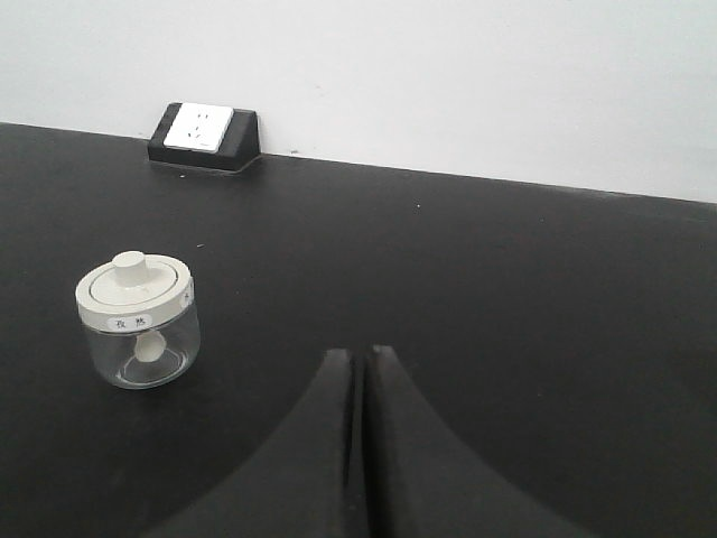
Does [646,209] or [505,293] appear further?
[646,209]

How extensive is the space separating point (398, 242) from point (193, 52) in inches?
18.09

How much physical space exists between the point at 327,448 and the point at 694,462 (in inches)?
15.70

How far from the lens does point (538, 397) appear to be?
43.2 cm

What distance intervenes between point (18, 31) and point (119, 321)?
29.47 inches

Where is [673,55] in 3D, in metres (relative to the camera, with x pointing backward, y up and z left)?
(-0.687, 0.243, -0.385)

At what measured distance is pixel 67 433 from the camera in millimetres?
389

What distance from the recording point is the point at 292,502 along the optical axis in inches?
2.64

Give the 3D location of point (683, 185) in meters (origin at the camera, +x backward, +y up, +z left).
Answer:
(-0.765, 0.091, -0.442)

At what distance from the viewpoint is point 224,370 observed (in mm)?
449

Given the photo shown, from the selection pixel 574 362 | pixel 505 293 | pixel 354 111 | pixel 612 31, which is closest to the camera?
pixel 574 362

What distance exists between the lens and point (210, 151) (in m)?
0.81

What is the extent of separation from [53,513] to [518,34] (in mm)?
699

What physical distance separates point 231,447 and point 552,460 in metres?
0.22

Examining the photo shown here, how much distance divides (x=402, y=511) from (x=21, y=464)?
391 millimetres

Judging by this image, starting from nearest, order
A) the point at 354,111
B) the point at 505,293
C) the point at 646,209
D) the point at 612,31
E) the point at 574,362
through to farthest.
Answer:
1. the point at 574,362
2. the point at 505,293
3. the point at 612,31
4. the point at 646,209
5. the point at 354,111

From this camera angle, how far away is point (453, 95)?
0.78 metres

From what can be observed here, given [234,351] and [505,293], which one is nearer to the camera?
[234,351]

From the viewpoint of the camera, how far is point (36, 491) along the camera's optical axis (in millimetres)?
348

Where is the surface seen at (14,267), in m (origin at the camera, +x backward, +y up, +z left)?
(-0.573, -0.016, 0.359)

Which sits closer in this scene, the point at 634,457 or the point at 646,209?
the point at 634,457

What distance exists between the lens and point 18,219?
0.66 meters

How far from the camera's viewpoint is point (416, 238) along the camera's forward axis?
0.65 metres
